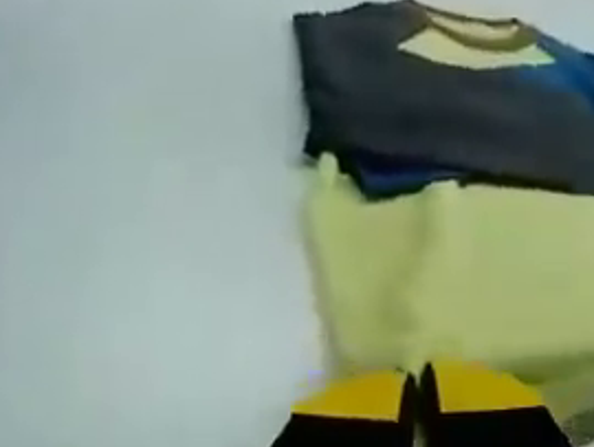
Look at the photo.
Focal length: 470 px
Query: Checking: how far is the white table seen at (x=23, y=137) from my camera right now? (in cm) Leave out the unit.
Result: 25.4
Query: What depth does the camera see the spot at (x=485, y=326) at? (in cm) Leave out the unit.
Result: 21.6
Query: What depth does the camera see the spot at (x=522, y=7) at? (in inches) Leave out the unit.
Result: 17.5
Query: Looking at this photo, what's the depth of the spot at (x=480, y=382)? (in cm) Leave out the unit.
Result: 9.2
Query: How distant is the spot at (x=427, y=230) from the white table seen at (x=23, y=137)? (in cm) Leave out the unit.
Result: 25.1
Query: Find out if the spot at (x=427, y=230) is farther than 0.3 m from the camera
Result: No.
